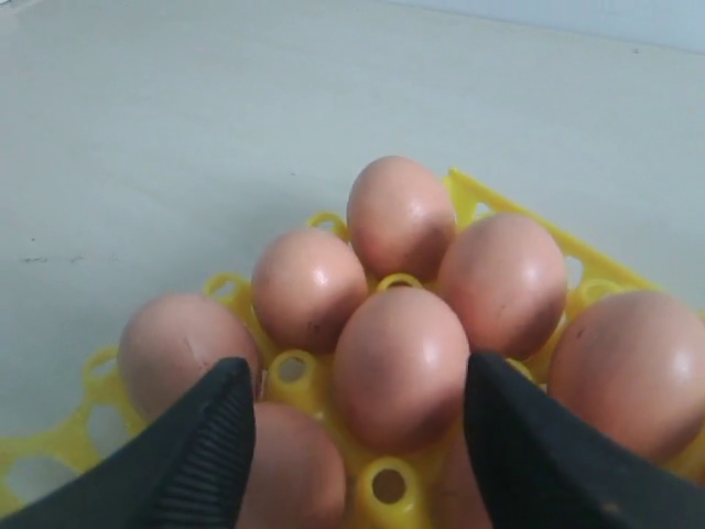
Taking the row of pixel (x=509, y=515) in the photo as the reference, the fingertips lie above it.
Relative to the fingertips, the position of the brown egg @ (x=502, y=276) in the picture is higher.
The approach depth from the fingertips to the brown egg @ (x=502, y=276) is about 52 millimeters.
